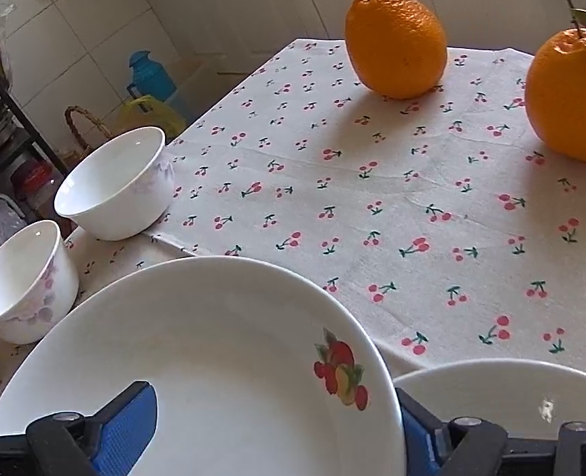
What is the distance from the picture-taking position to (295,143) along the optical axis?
16.48 inches

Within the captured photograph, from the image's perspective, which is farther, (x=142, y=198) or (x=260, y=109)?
(x=260, y=109)

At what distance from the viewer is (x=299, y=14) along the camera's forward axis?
136.4 centimetres

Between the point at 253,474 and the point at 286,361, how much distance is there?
0.038m

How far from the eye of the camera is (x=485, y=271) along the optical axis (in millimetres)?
259

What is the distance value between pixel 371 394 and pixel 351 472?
0.073 feet

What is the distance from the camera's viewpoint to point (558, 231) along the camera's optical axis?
0.840 ft

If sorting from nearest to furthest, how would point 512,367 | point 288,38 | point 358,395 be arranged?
point 358,395, point 512,367, point 288,38

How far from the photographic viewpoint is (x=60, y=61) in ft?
5.421

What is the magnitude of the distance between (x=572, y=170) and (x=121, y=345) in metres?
0.273

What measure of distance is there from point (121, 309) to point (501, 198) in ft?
0.736

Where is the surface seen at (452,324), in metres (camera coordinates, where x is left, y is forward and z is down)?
(-0.081, 0.245, 0.043)

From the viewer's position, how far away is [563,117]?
10.21 inches

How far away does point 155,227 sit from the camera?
41.2 cm

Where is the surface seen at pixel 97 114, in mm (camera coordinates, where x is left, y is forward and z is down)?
(737, 1795, -482)

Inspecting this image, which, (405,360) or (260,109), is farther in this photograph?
(260,109)

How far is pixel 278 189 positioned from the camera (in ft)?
1.249
